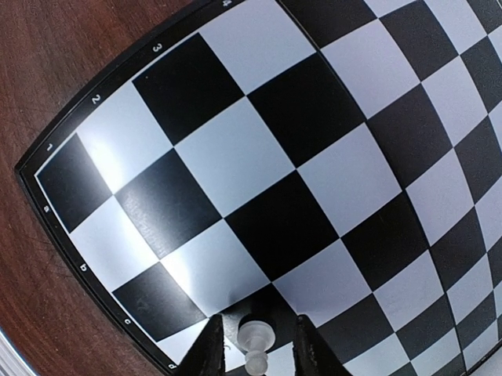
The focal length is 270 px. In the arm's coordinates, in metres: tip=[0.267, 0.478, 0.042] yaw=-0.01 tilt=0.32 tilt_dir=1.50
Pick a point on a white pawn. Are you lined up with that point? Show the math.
White pawn: pixel (255, 336)
Where the gripper would land: (258, 319)
Offset right in the image ~ -0.002 m
Offset up in the image ~ -0.005 m
Image right, in the arm's axes = (cos(yaw), sin(yaw)) = (cos(-0.01), sin(-0.01)) = (1.000, -0.010)
Image up, in the arm's axes = (-sin(yaw), cos(yaw)) = (0.010, 1.000)
Move = offset right * image right + offset up * image up = -0.002 * (1.000, -0.010) + (-0.005) * (0.010, 1.000) = (-0.002, -0.005) m
Goal = tip + move = (0.267, 0.478) + (-0.002, -0.005) = (0.265, 0.473) m
Distance to move = sqrt((-0.002)**2 + (-0.005)**2) = 0.005 m
Lined up (within 0.02 m)? 0.005 < 0.02, so yes
